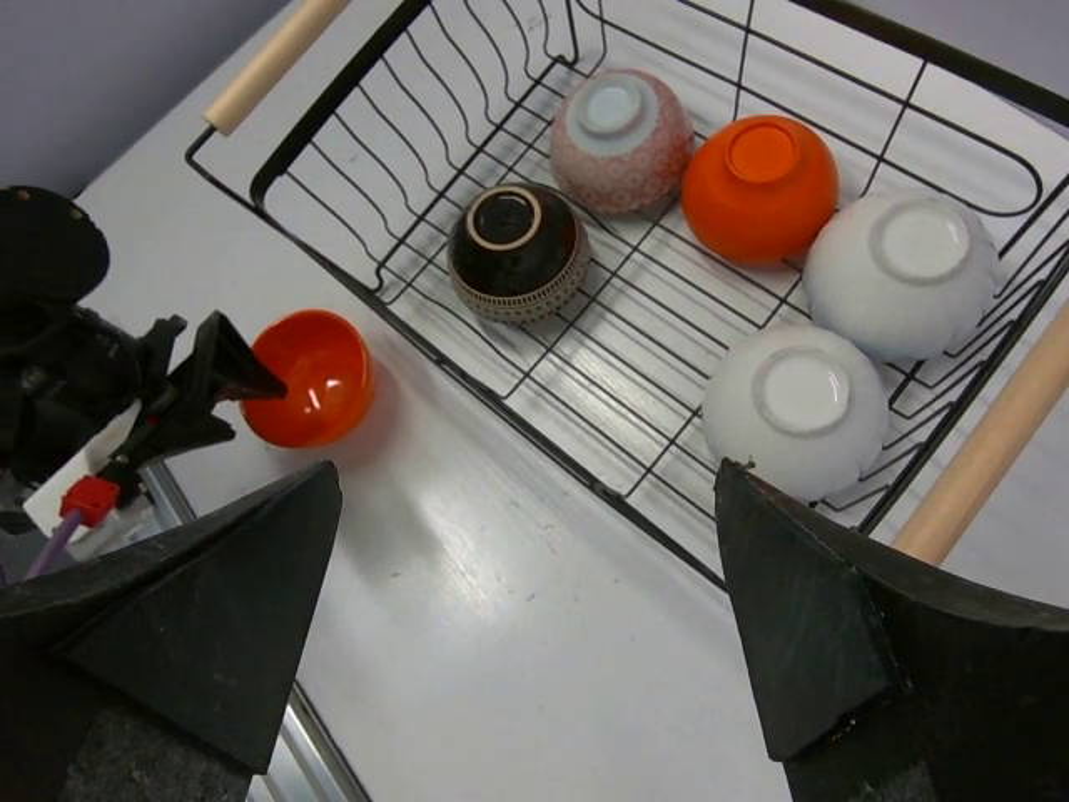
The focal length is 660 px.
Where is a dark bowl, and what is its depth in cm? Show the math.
Location: (518, 243)
Opposite edges: (448, 253), (588, 253)
Span in pixels = 588 - 448 = 140 px
True span ≈ 10.4 cm
Distance from the camera = focal length * true span / span in pixels = 660 * 10.4 / 140 = 49.0 cm
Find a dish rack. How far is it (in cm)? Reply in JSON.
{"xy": [440, 112], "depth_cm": 61.2}
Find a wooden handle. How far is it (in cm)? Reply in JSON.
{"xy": [1038, 385], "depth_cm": 26.1}
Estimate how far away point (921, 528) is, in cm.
25.7
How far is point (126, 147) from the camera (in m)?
0.735
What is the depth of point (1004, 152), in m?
0.480
